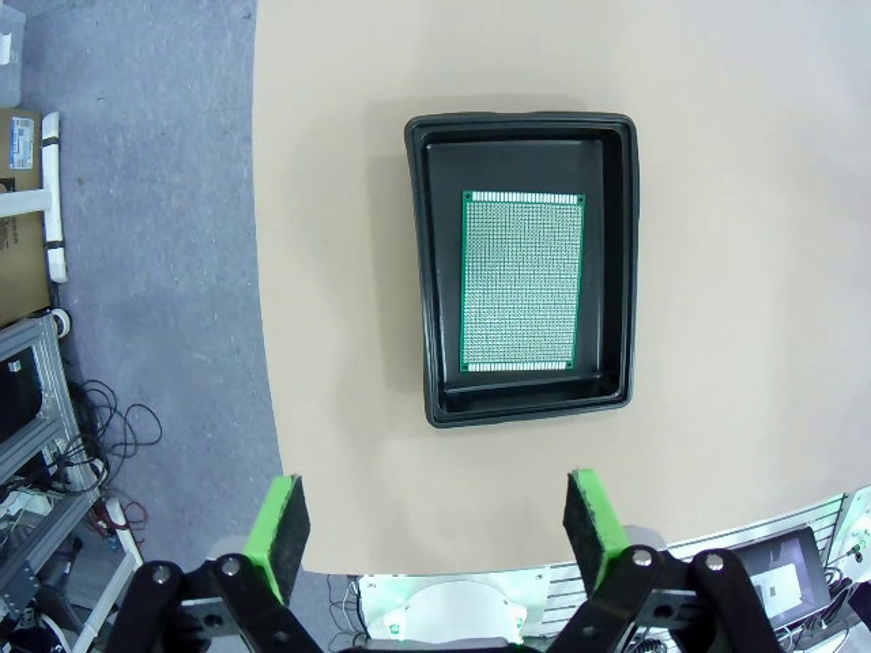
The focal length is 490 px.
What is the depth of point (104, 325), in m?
1.167
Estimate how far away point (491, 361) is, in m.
0.330
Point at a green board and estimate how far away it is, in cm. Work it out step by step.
Pixel: (521, 237)
Edge pixels: (520, 370), (524, 193)
Apparent span = sqrt((524 - 520)**2 + (370 - 193)**2) = 177 px
Physical span ~ 11.8 cm
Distance = focal length * physical span / apparent span = 490 * 11.8 / 177 = 32.7 cm
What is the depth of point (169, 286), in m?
1.152
